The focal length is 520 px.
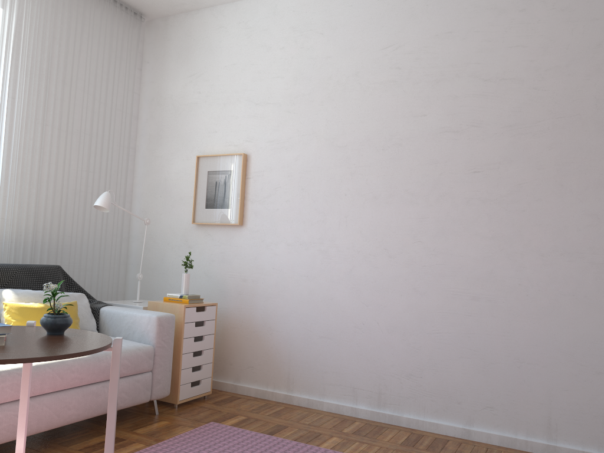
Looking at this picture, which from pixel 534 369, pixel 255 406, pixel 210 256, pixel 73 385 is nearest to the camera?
pixel 73 385

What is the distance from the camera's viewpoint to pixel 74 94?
3701mm

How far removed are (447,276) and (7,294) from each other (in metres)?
2.51

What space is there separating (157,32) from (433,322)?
321cm

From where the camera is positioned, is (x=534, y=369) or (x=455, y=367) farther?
(x=455, y=367)

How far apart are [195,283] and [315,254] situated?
1.03 metres

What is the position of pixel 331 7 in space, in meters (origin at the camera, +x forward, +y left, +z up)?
(3.61, -0.21, 1.57)

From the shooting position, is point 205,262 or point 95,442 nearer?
point 95,442

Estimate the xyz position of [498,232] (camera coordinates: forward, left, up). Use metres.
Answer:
(3.00, -1.13, 0.02)

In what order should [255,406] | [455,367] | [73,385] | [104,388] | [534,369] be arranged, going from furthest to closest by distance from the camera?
[255,406]
[455,367]
[534,369]
[104,388]
[73,385]

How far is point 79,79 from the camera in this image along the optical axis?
3.76m

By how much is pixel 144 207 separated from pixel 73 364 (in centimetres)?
195

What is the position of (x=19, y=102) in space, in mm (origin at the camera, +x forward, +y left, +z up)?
(3346, 1806, 849)

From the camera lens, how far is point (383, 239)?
3.31m

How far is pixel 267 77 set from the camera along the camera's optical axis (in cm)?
381

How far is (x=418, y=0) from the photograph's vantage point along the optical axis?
3325 millimetres

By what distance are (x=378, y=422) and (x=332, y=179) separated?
1.57 meters

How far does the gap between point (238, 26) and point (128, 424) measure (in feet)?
9.44

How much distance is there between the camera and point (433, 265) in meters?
3.16

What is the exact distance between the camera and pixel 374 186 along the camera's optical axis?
3.37 m

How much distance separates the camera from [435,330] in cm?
312

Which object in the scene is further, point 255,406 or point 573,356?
point 255,406

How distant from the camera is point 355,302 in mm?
3367
